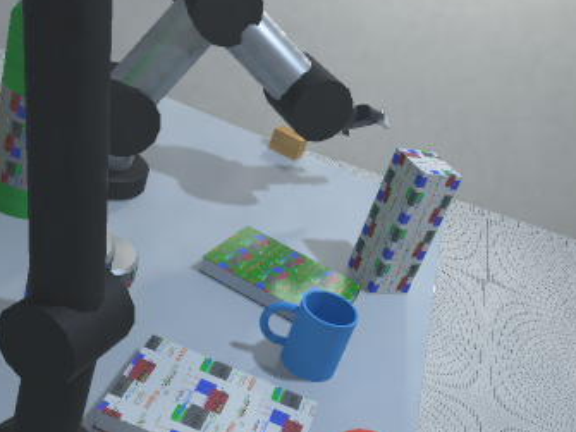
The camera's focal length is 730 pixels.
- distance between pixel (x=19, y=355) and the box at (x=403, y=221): 56.7cm
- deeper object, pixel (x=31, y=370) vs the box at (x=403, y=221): the box at (x=403, y=221)
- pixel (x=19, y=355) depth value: 49.9cm
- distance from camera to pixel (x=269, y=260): 95.6cm
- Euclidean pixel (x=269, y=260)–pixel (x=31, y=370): 48.2cm
